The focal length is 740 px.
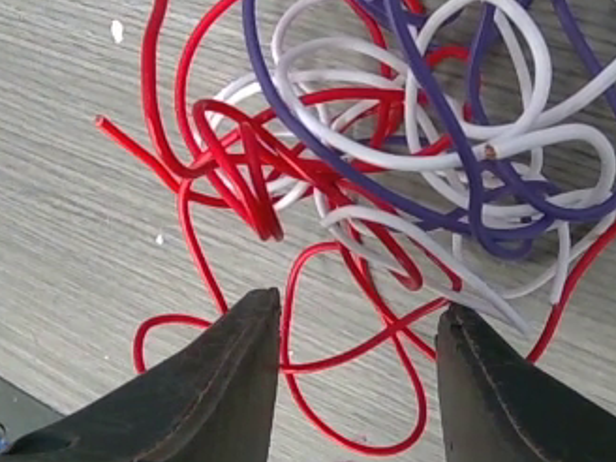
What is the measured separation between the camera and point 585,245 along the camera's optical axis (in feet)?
0.450

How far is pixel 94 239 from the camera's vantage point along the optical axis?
235 millimetres

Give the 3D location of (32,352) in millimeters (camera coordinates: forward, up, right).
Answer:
(305, -49, -110)

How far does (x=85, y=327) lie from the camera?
0.884 ft

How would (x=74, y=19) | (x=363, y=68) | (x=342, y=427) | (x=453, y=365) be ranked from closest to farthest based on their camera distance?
(x=453, y=365), (x=363, y=68), (x=74, y=19), (x=342, y=427)

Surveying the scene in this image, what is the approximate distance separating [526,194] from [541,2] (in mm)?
33

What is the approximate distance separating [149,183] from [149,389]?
0.116 meters

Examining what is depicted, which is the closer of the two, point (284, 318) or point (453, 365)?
point (453, 365)

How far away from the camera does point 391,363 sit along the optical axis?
18.9 centimetres

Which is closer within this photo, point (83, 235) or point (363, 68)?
point (363, 68)

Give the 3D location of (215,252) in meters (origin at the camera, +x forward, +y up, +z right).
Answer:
(0.204, -0.006, -0.025)

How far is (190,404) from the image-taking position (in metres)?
0.090

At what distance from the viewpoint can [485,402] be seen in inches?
3.51

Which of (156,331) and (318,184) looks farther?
(156,331)

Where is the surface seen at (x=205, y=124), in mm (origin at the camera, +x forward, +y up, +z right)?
(129, 18, -17)

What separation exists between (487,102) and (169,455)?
0.297 feet

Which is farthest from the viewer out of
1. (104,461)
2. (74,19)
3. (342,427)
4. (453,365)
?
(342,427)

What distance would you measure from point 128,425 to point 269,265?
11.3 centimetres

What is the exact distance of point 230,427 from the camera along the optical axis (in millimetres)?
99

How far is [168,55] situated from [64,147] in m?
0.060

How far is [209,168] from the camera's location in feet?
0.439

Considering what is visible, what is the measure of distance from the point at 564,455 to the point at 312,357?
0.140 meters

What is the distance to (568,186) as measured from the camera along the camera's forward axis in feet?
0.440
